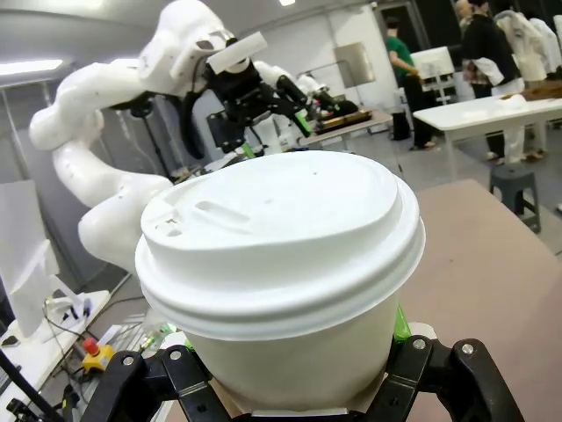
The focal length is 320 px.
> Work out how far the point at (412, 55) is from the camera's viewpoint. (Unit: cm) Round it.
391 centimeters
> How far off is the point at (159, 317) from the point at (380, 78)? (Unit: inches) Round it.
242 inches
